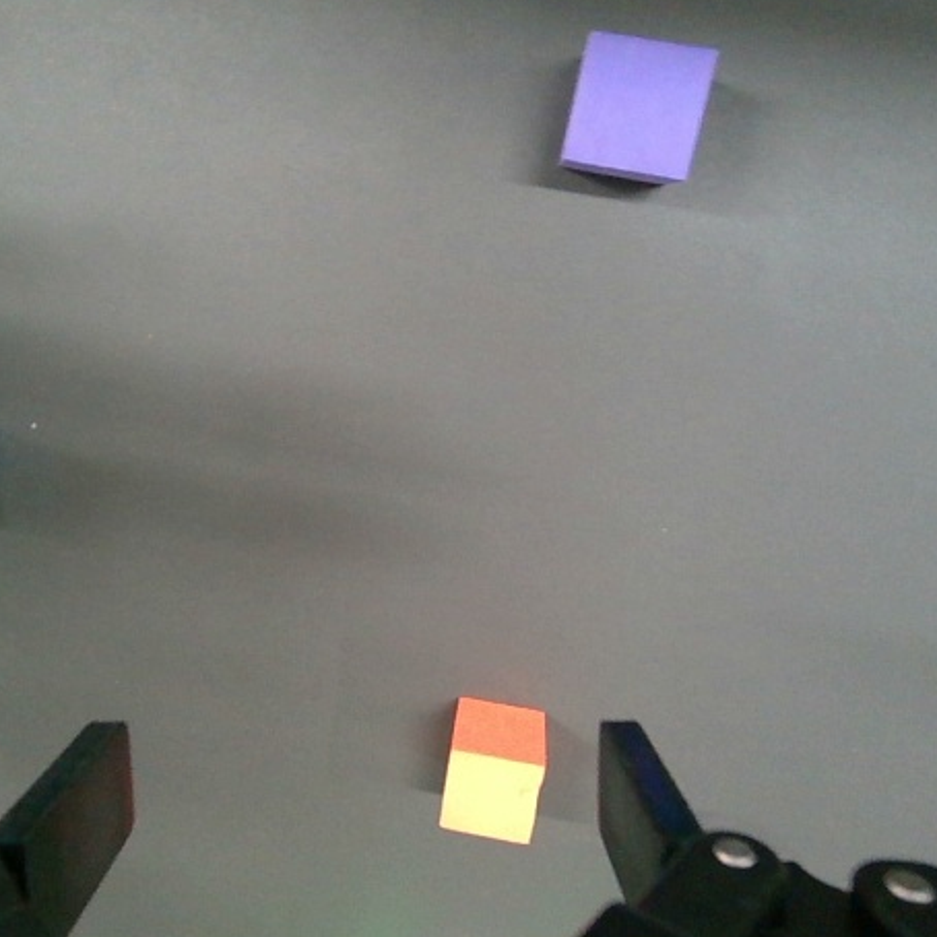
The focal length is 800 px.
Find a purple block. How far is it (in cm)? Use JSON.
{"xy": [640, 91], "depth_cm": 38.4}
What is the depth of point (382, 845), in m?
0.612
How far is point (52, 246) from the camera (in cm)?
51.3
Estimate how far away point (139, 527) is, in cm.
56.4
